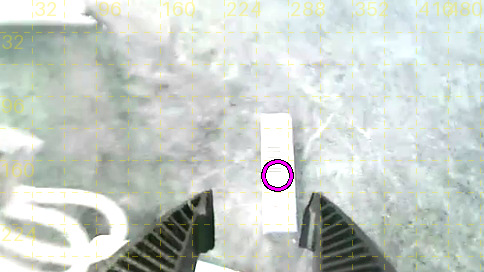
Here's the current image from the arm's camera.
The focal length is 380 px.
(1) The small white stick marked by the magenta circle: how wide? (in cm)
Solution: 1.7 cm
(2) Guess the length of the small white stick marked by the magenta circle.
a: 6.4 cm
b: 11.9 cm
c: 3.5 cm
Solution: a
